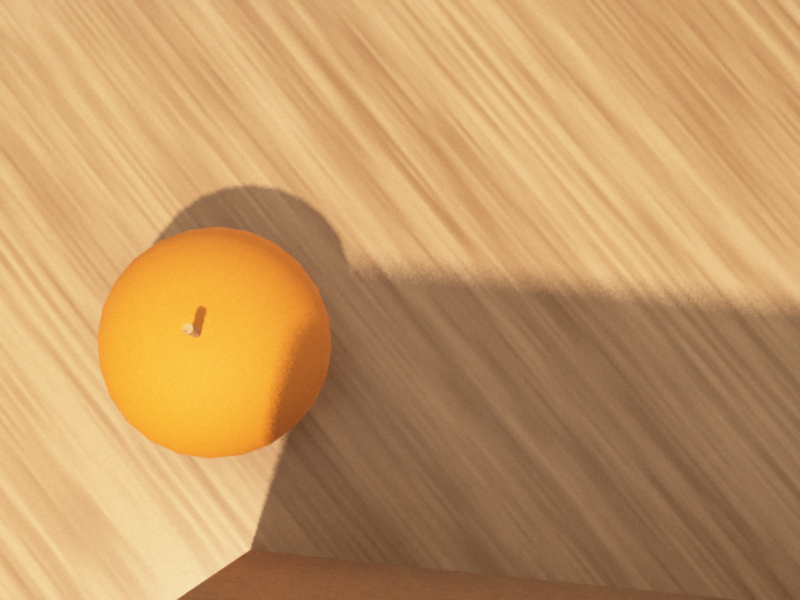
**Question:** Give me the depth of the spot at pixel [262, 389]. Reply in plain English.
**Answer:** The image puts the spot at pixel [262, 389] at a depth of 28.0cm.

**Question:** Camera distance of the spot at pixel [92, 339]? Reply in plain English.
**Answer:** As far as I can tell, the spot at pixel [92, 339] is 33.3cm from the camera.

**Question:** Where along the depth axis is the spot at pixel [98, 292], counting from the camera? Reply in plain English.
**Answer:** Measured from the camera, the spot at pixel [98, 292] is 33.4cm away.

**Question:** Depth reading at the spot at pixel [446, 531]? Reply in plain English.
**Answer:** The spot at pixel [446, 531] appears at a camera distance of 32.5cm.

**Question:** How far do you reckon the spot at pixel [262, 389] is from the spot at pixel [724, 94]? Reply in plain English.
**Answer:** The distance from the spot at pixel [262, 389] to the spot at pixel [724, 94] is 16.6cm.

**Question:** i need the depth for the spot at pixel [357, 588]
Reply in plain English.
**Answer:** The spot at pixel [357, 588] appears at a camera distance of 26.6cm.

